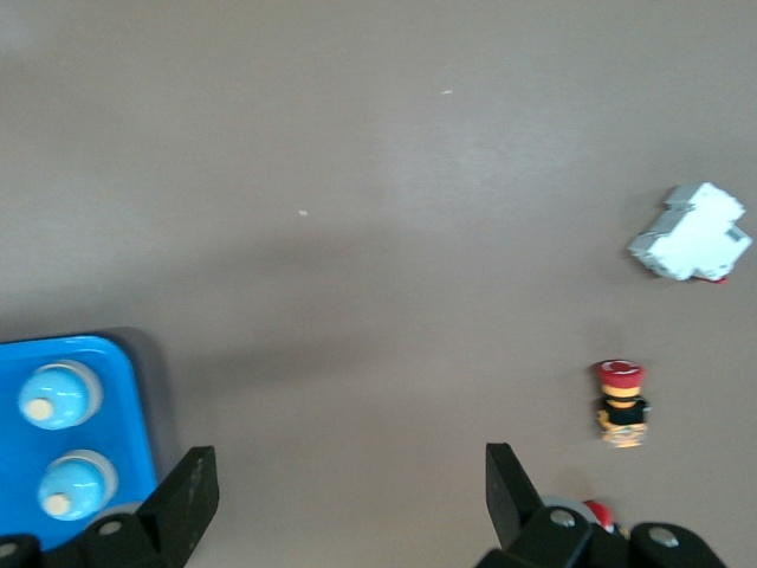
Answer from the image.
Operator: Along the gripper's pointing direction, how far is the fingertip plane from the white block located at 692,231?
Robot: 23.3 centimeters
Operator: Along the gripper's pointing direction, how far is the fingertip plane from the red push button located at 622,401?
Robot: 24.9 centimeters
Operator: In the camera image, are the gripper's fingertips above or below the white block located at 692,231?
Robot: below
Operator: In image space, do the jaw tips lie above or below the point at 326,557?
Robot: above
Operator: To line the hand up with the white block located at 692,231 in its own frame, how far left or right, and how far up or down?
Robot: right by 28.0 centimeters, up by 8.0 centimeters
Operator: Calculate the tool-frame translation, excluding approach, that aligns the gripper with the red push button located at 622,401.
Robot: right by 23.8 centimeters, down by 7.7 centimeters
